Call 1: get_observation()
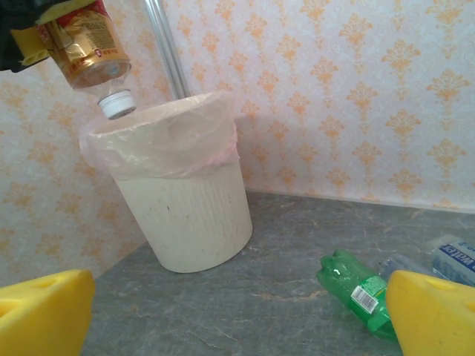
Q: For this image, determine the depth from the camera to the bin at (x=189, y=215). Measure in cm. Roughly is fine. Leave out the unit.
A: 50
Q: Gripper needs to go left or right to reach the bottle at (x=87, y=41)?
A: left
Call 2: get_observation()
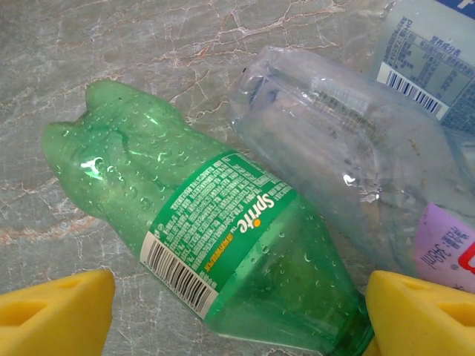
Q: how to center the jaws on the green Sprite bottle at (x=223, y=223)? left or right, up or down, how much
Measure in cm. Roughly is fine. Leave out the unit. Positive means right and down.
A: (-1, -2)
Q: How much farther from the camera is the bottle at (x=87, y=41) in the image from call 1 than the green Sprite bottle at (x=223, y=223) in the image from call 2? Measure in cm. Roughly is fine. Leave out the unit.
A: 16
